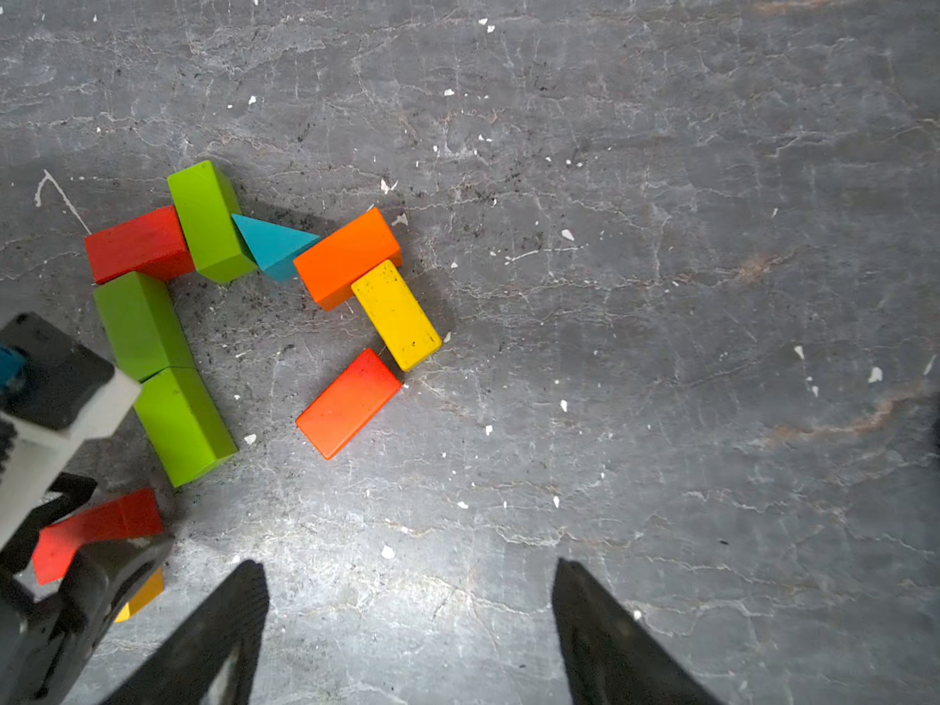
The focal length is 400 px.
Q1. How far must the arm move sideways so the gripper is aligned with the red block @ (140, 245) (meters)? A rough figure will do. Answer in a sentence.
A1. Laterally, the red block @ (140, 245) lies away from the gripper tips by 0.17 meters to the left.

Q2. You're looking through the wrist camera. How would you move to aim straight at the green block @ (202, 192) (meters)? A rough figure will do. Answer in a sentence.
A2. Relative to where the gripper currently aims, the green block @ (202, 192) lies 0.13 meters to the left and 0.06 meters up.

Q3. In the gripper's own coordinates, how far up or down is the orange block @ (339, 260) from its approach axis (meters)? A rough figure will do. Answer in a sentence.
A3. The end-effector-frame vertical offset from the gripper line to the orange block @ (339, 260) comes out to 0.03 meters up.

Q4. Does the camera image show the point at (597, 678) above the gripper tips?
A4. No.

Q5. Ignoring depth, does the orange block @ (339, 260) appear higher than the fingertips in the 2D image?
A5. Yes.

